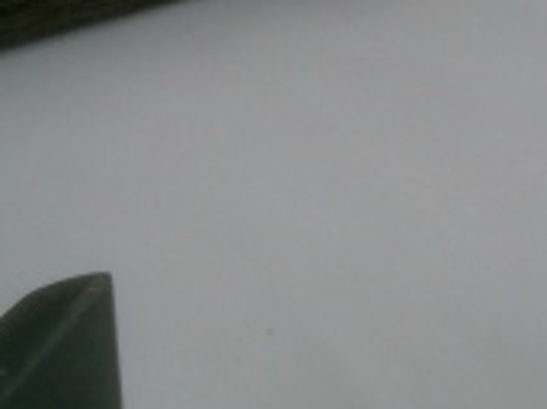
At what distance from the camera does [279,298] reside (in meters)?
0.247

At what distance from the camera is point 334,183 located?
0.948 ft

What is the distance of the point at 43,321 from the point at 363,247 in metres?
0.189

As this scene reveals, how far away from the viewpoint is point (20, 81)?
1.135ft

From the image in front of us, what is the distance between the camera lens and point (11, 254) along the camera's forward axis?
0.266 m

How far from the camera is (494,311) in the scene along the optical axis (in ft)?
0.783

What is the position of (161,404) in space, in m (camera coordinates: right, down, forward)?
(-0.035, 0.063, 0.218)

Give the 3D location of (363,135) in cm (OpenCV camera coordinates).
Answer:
(4.0, -3.0, 31.0)

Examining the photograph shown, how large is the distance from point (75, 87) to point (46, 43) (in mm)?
45

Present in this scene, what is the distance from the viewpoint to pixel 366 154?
0.990 ft

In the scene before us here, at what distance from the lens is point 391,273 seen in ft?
0.830

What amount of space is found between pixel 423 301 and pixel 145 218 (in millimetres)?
113

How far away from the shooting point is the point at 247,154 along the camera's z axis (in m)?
0.304

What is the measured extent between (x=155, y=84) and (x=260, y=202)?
0.318ft

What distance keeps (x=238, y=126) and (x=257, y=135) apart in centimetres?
1.1

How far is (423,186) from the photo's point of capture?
0.286m

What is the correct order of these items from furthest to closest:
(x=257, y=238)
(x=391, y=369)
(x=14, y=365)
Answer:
(x=257, y=238) → (x=391, y=369) → (x=14, y=365)

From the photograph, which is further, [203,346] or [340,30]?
[340,30]

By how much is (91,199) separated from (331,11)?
0.178 m

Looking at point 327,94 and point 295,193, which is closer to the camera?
point 295,193

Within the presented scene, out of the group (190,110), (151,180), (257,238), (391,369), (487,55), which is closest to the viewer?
(391,369)

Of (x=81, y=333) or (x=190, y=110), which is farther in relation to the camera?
(x=190, y=110)

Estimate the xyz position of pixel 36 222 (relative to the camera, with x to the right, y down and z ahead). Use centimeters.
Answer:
(-9.2, 0.7, 27.8)
